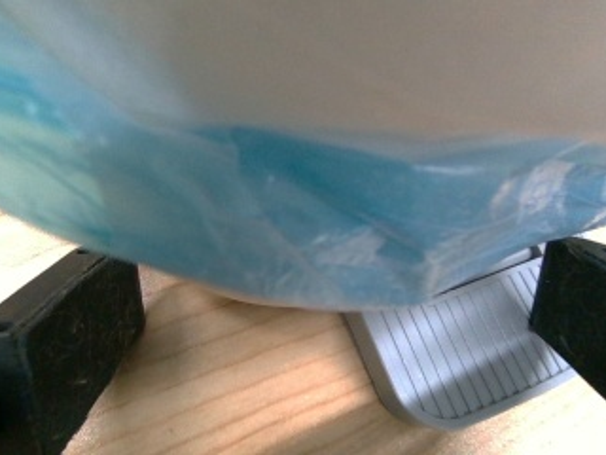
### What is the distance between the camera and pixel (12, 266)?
9.9 cm or so.

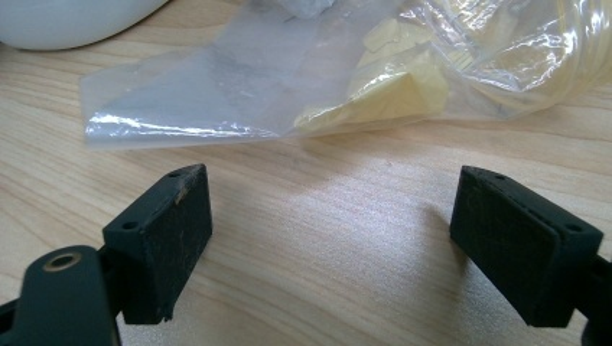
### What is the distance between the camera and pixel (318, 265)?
9.6 cm or so.

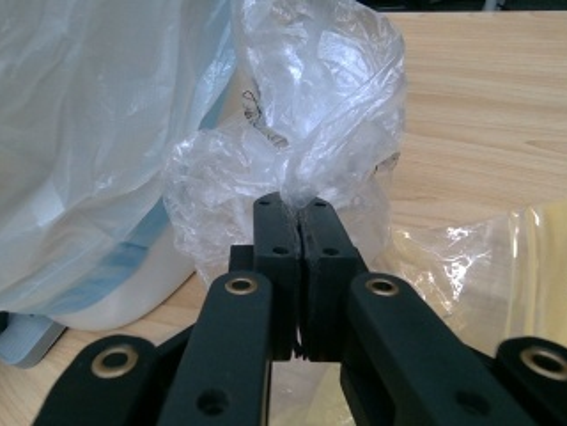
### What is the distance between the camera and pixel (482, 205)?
22.4 cm or so.

